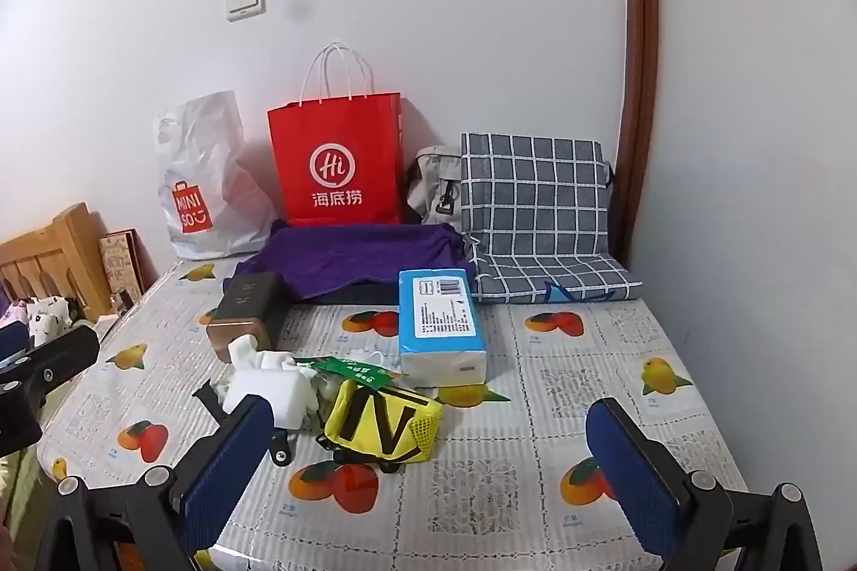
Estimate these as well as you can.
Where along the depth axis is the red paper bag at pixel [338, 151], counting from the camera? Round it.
24 in.

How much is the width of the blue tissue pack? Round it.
3 in.

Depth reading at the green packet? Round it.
14 in.

